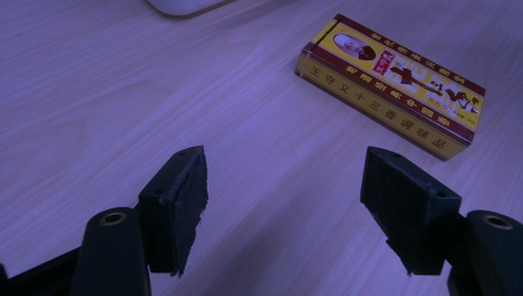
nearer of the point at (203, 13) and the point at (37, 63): The point at (37, 63)
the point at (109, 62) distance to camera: 18 cm
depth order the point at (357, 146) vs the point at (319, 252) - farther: The point at (357, 146)
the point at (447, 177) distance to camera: 17 cm
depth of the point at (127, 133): 15 cm
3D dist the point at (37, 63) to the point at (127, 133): 8 cm
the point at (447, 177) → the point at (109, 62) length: 24 cm
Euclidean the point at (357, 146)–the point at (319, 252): 7 cm
